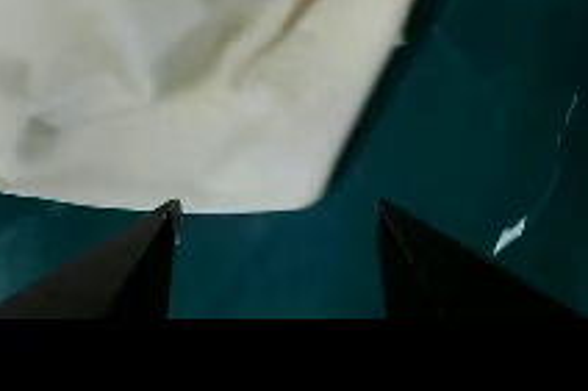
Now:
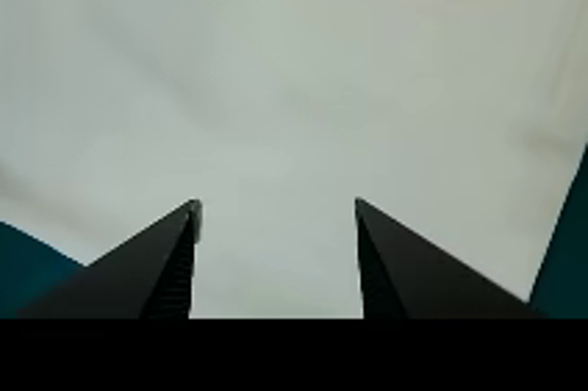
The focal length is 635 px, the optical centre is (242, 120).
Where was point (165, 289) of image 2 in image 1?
on the gripper
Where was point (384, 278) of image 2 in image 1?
on the gripper
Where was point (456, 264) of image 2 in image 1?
on the gripper
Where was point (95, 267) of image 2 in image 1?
on the gripper
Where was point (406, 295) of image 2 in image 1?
on the gripper
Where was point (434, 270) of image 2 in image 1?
on the gripper
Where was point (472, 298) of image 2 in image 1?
on the gripper
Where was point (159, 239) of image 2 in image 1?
on the gripper
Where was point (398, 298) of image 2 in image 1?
on the gripper
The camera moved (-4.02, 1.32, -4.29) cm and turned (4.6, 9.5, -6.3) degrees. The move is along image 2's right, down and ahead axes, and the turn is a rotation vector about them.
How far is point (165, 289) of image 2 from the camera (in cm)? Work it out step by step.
Match in image 1: it moves with the camera, so can't triangulate
Estimated depth ~ 13.5 cm
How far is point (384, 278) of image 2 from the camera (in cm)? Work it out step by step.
Match in image 1: it moves with the camera, so can't triangulate
Estimated depth ~ 13.4 cm
